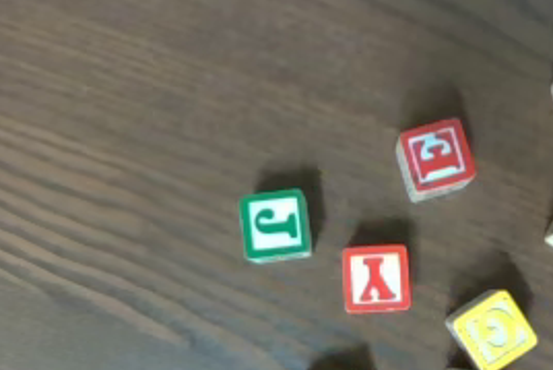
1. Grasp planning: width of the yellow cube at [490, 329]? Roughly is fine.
roughly 3 cm
